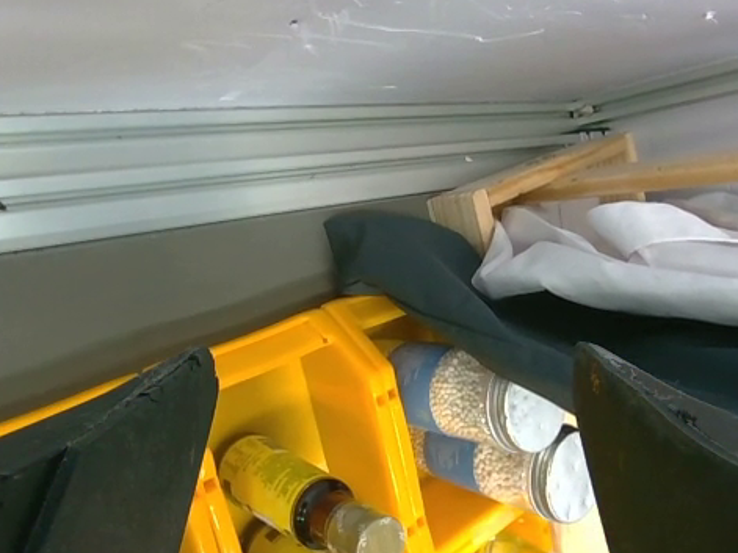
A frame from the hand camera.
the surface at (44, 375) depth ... 13.2 in
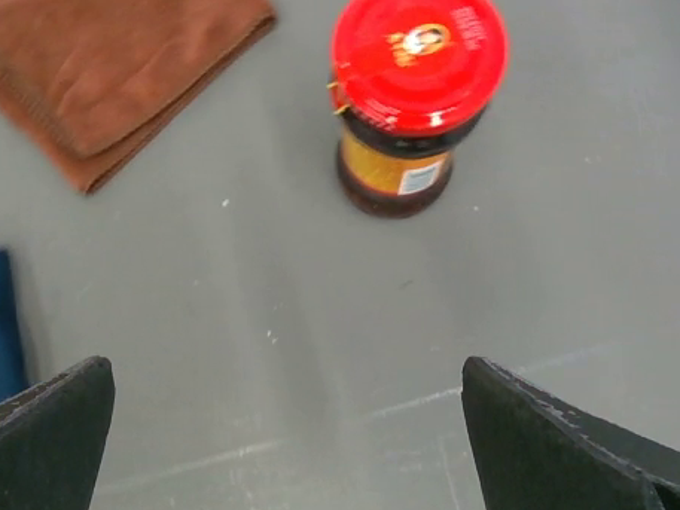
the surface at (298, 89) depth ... 14.5 in
